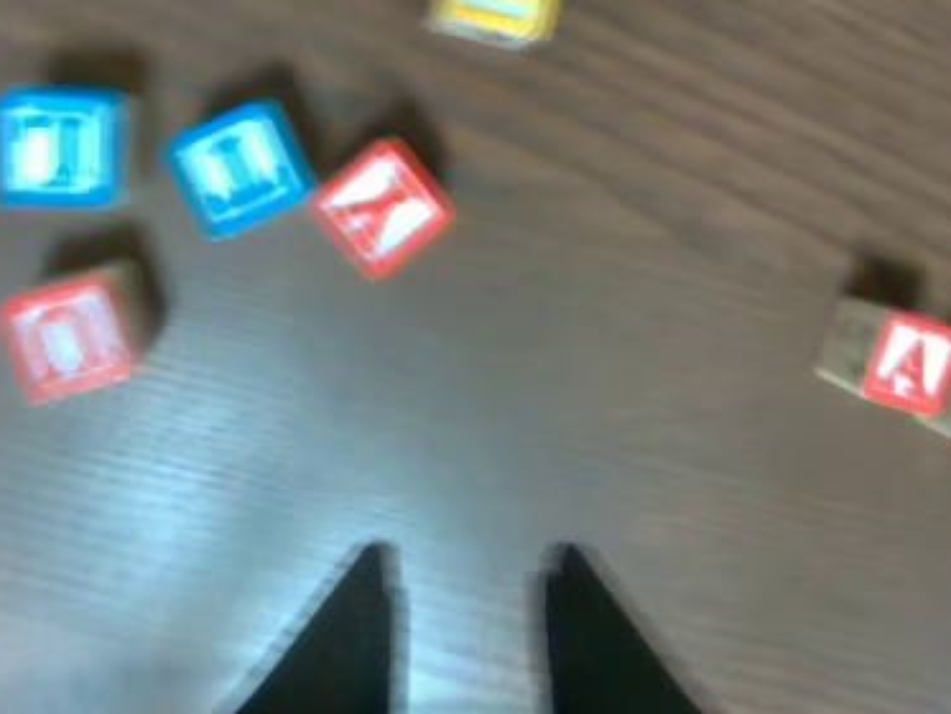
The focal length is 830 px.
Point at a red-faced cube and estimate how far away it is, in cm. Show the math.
Pixel: (67, 320)
Edges: (12, 357), (130, 317)
Apparent size = √((130 - 12)² + (357 - 317)²) = 125 px
Real size ≈ 3.4 cm
Distance from the camera = focal length × real size / apparent size = 830 × 3.4 / 125 = 22.6 cm
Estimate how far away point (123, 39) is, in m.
0.250
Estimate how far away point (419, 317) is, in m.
0.278
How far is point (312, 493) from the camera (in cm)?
28.4
